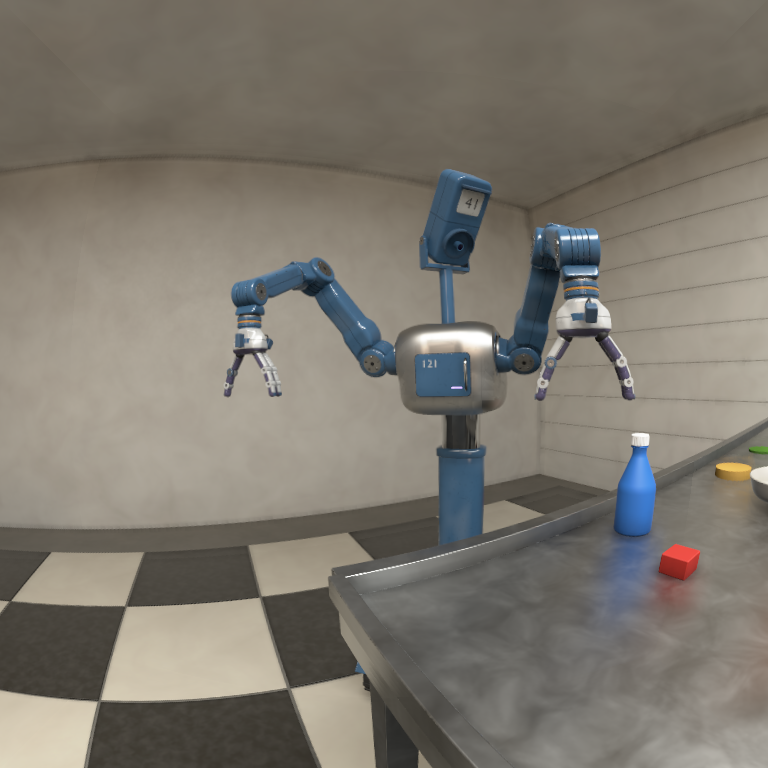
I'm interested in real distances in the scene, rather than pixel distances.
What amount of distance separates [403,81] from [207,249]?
6.325ft

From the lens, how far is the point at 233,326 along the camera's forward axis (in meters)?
2.94

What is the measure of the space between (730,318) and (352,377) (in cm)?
313.1

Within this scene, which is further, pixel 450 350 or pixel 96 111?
pixel 96 111

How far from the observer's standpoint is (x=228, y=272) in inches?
114.63

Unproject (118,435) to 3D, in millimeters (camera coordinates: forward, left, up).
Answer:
(2569, 2029, -393)

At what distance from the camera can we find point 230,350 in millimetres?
2932

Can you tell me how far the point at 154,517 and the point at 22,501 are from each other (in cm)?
121.4

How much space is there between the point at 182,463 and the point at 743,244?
461.7 cm

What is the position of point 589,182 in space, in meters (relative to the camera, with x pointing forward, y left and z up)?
(3.303, -2.072, 2.032)

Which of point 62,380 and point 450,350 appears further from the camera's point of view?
point 62,380

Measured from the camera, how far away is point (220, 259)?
9.454 ft

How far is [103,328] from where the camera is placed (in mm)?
2513

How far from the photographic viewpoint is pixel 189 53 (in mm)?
1557

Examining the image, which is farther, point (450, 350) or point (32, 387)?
point (32, 387)

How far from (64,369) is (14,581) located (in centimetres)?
162.1

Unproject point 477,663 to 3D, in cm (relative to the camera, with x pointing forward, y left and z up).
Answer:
(29.1, -8.4, -25.1)

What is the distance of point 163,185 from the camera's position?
2653 mm

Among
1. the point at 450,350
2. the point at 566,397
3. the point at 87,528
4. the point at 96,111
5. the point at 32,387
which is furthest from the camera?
the point at 566,397

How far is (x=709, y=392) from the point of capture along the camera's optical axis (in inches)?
94.20

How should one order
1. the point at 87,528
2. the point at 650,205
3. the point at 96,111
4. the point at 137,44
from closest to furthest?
the point at 137,44, the point at 96,111, the point at 87,528, the point at 650,205

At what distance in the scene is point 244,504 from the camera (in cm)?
297.0

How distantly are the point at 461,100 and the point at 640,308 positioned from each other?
89.70 inches
